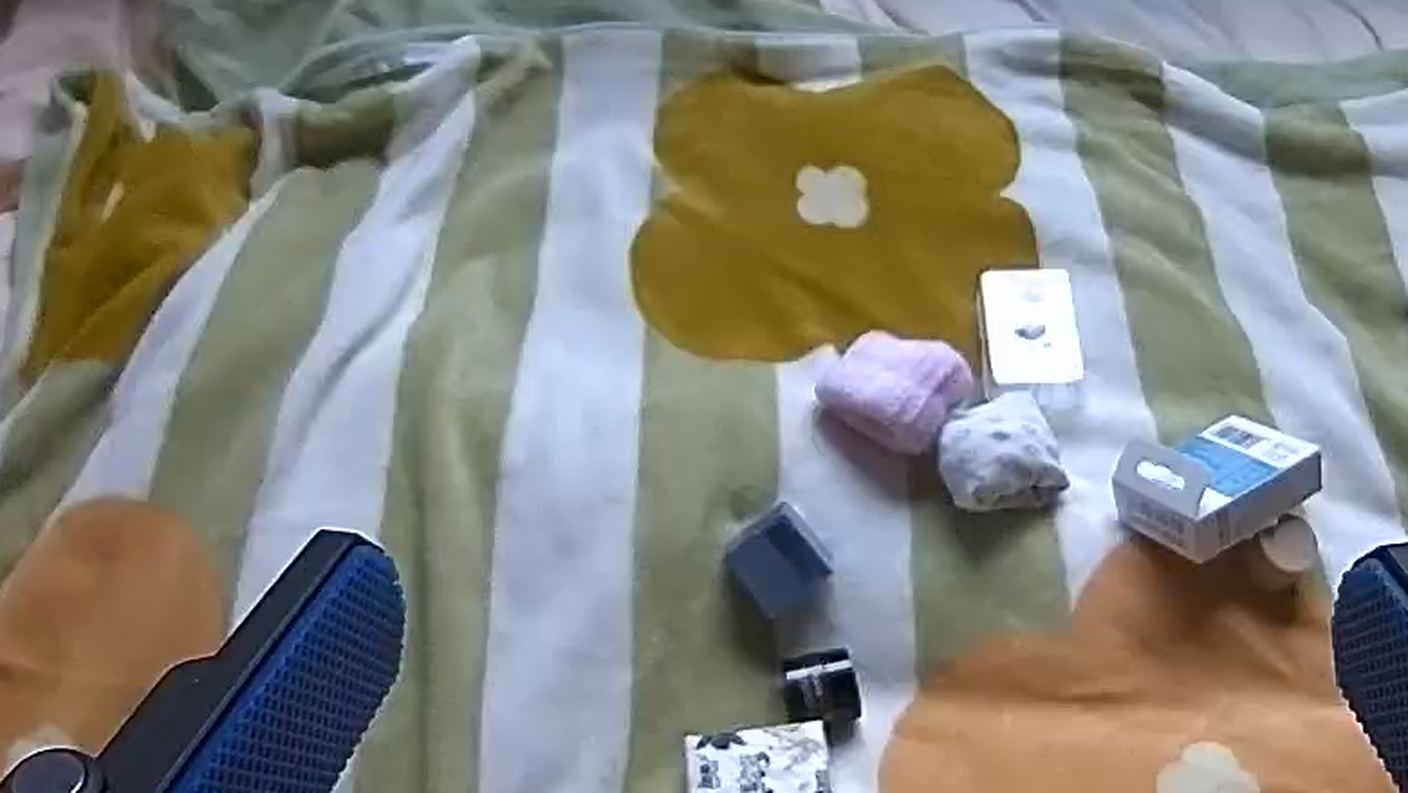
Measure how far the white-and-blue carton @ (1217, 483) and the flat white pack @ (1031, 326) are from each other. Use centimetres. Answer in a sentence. Measured in 3D, the distance from the white-and-blue carton @ (1217, 483) to the flat white pack @ (1031, 326) is 17.0 centimetres.
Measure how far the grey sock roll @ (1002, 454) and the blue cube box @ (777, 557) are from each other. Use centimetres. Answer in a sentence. Measured in 3D, the distance from the grey sock roll @ (1002, 454) to the blue cube box @ (777, 557) is 12.8 centimetres.
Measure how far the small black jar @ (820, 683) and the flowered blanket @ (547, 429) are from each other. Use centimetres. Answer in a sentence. Measured in 3D, the distance from the small black jar @ (820, 683) to the flowered blanket @ (547, 429) is 20.6 centimetres.
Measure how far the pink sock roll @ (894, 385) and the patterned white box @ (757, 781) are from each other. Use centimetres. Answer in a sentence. Measured in 3D, the distance from the pink sock roll @ (894, 385) to the patterned white box @ (757, 781) is 22.2 centimetres.
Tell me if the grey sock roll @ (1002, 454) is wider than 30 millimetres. yes
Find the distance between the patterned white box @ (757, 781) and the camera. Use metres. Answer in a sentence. From the lens, the patterned white box @ (757, 781) is about 0.463 metres away.
